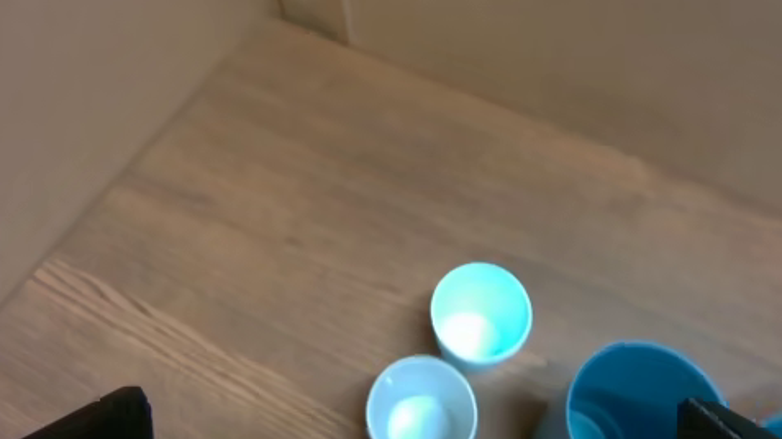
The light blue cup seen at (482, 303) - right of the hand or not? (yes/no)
yes
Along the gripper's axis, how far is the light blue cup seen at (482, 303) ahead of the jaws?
That'd be 12.6 inches.
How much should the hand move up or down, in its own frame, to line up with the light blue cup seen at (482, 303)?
Move 7.7 inches down.
